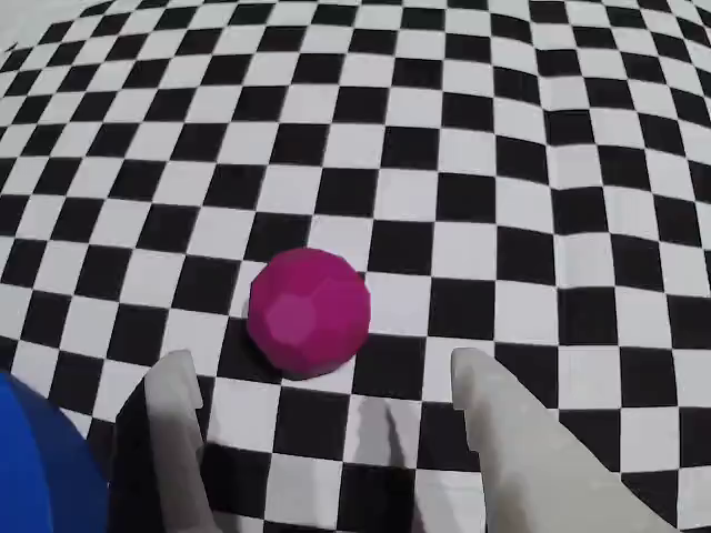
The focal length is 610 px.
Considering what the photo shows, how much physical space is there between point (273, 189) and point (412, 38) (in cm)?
9.5

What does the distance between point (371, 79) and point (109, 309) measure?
133 millimetres

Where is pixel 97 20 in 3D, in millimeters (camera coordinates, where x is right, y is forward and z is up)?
(-163, 264, 131)

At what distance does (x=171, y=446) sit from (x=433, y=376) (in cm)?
10.0

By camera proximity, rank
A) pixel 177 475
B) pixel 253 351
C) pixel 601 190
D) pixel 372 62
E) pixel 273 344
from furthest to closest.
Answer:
pixel 372 62 > pixel 601 190 > pixel 253 351 > pixel 273 344 > pixel 177 475

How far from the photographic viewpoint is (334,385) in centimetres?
17.0

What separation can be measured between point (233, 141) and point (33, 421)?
0.132 m

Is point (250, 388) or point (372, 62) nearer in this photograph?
point (250, 388)

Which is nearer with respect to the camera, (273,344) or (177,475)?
(177,475)

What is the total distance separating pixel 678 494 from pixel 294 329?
0.400ft

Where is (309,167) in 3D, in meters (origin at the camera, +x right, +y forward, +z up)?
(-0.032, 0.211, 0.034)

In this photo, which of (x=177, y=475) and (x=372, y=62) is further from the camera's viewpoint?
(x=372, y=62)

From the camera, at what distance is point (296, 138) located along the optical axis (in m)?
0.217

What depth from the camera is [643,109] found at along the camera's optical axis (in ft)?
0.740

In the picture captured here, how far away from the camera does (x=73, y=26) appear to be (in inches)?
10.38

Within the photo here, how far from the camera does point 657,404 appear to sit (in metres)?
0.167

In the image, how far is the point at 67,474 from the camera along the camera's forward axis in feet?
0.410

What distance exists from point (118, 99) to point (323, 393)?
161 mm

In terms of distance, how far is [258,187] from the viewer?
0.678ft

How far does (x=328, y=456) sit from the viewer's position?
0.160m

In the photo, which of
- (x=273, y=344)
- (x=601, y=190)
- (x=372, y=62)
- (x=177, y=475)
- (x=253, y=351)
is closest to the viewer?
(x=177, y=475)

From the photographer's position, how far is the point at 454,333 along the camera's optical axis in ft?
0.589

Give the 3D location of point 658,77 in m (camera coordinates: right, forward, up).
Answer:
(0.115, 0.237, 0.082)
